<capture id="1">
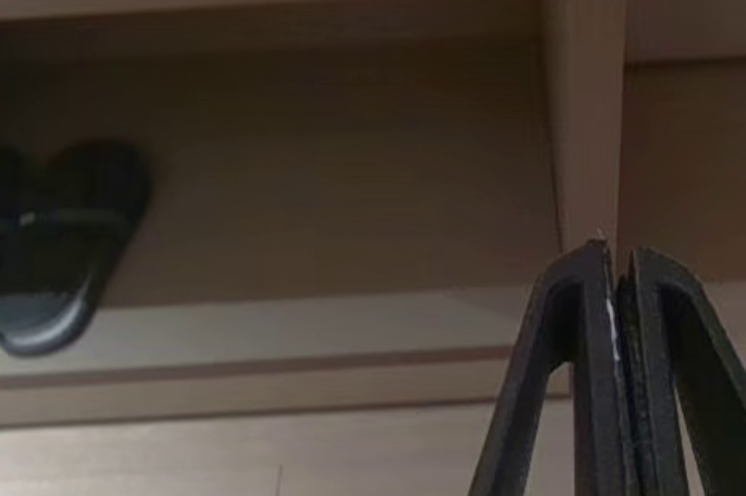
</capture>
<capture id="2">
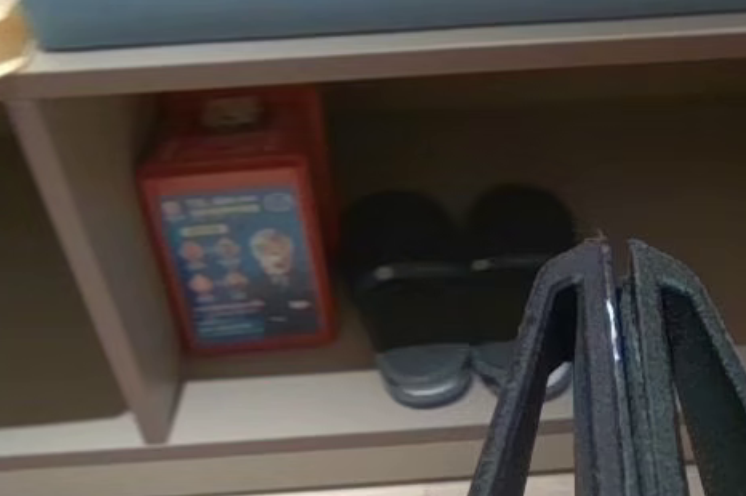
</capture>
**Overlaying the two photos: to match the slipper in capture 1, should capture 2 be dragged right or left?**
Left

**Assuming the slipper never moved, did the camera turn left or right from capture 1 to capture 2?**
Left

